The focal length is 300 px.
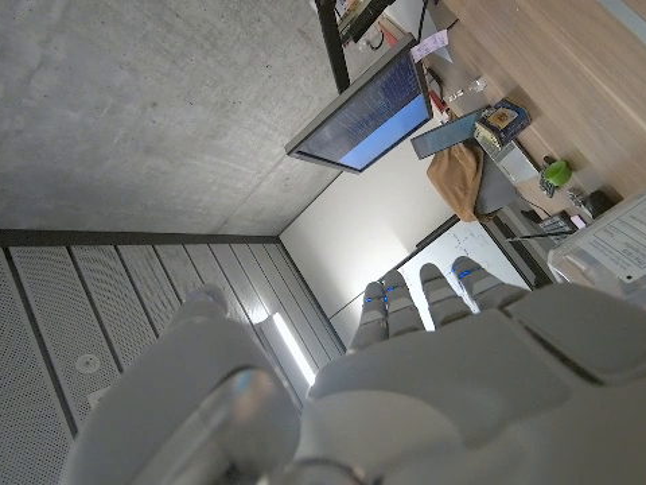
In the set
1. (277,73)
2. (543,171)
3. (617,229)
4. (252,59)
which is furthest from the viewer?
(277,73)

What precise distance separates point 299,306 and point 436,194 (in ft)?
4.476

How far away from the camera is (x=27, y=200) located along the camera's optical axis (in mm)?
1236

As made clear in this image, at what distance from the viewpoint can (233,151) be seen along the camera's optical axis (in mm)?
1688

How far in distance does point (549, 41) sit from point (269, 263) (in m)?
2.299

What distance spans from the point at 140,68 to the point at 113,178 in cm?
50.2

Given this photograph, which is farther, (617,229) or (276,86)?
(276,86)

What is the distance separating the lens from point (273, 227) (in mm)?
2724

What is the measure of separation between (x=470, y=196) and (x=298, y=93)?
115.0 cm

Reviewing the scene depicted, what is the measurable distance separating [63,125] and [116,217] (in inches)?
21.83

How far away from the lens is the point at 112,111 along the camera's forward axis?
116.3 centimetres

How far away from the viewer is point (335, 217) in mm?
2657

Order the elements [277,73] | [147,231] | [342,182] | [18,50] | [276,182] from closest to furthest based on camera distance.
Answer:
[18,50], [277,73], [147,231], [276,182], [342,182]

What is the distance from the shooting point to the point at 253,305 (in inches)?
81.99

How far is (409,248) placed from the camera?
2.349 meters

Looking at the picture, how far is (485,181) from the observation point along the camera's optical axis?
1758mm

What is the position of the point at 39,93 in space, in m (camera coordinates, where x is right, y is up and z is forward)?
(-0.880, 0.423, 0.999)

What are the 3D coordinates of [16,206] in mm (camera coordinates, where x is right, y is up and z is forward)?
(-1189, 124, 1234)

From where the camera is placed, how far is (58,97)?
3.392ft

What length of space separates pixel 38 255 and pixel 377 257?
201.4cm

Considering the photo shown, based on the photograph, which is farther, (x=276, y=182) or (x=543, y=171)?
(x=276, y=182)

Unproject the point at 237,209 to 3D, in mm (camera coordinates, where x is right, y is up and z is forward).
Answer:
(-600, 211, 2166)

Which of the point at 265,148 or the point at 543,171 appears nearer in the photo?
the point at 543,171
